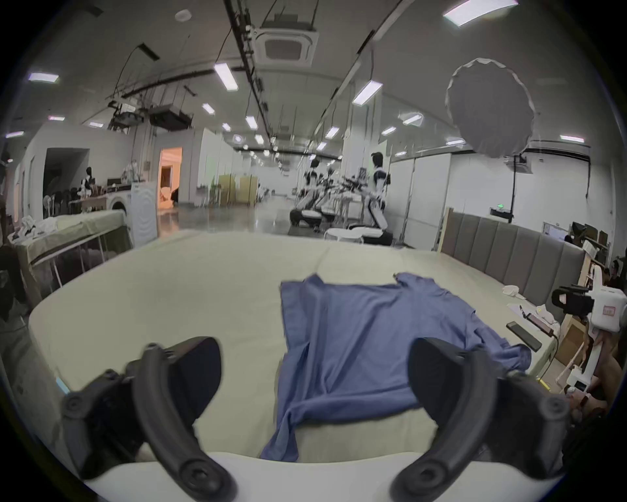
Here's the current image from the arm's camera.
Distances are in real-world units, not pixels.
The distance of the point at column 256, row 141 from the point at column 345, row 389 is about eight hundred ninety-seven centimetres.
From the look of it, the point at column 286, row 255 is eighty-one centimetres from the camera.
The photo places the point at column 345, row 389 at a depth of twenty-three centimetres.
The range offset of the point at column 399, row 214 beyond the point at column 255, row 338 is three hundred thirty-three centimetres.
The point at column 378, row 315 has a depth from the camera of forty-three centimetres.
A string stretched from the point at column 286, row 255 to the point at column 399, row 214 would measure three hundred fifty-four centimetres.
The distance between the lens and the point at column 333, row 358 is twenty-nine centimetres.
